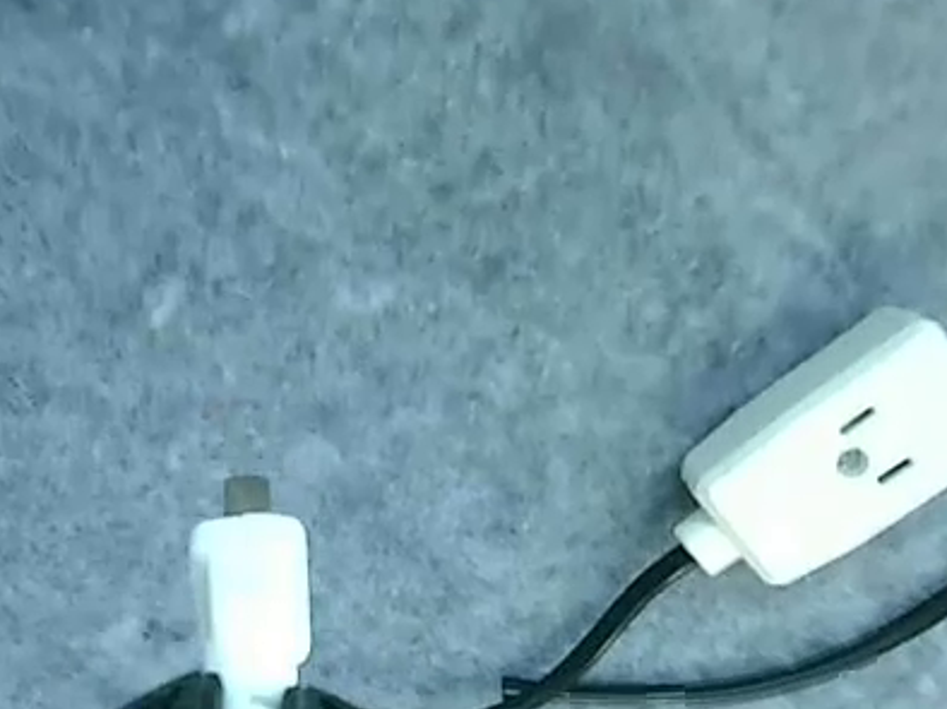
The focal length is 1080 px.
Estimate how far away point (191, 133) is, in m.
0.20
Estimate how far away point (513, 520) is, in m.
0.22
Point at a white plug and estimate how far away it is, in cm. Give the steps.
Pixel: (880, 421)
Edges: (775, 385), (881, 531)
Size in pixels = sqrt((881 - 775)^2 + (531 - 385)^2) = 180 px
True size: about 3.3 cm
Depth = focal length * true size / size in pixels = 1080 * 3.3 / 180 = 19.8 cm
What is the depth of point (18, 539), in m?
0.23
